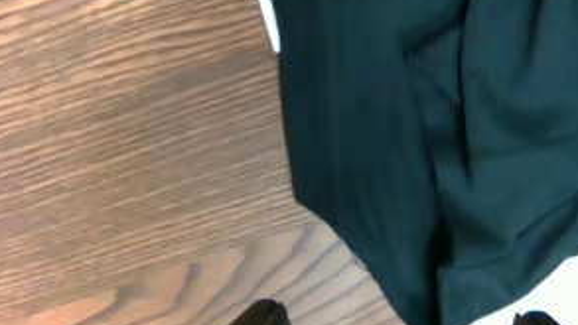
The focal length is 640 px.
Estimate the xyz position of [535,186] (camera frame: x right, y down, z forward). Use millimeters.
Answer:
(107, 11, 267)

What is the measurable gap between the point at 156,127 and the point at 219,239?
0.064 metres

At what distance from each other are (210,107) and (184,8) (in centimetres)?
4.6

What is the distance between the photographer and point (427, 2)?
26.6 centimetres

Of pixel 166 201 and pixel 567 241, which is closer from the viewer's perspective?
pixel 567 241

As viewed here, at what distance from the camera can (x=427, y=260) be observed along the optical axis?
314mm

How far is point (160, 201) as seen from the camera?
0.324 meters

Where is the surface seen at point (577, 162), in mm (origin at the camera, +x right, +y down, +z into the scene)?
(125, 1, 264)

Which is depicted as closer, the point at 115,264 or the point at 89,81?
the point at 89,81

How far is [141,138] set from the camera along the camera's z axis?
311 mm

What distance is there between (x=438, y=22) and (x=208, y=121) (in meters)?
0.114

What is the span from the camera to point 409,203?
0.304 metres

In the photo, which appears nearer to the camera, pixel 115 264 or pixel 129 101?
pixel 129 101

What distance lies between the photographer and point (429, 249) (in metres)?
0.311

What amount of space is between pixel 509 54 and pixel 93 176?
0.199 m

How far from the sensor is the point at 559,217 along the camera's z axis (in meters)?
0.278

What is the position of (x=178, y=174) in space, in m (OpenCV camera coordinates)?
(-0.050, 0.005, 0.316)

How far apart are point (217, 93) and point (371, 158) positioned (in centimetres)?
7.6

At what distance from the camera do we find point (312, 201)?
312mm

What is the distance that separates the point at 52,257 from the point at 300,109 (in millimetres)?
146

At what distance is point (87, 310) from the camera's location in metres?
0.355
